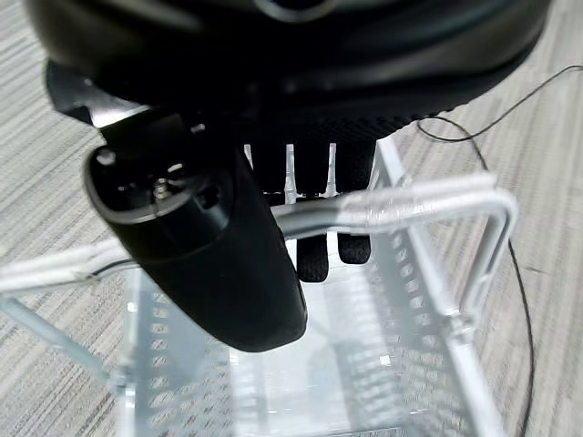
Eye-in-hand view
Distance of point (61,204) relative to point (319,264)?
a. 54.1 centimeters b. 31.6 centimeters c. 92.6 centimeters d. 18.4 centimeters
c. 92.6 centimeters
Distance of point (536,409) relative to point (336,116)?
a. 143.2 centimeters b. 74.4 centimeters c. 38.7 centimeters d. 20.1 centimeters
b. 74.4 centimeters
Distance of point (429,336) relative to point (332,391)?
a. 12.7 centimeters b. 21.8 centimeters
b. 21.8 centimeters
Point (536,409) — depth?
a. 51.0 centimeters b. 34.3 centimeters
a. 51.0 centimeters
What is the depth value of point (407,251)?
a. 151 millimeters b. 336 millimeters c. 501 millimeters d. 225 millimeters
d. 225 millimeters
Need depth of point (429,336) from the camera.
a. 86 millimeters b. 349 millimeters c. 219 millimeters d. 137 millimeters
c. 219 millimeters
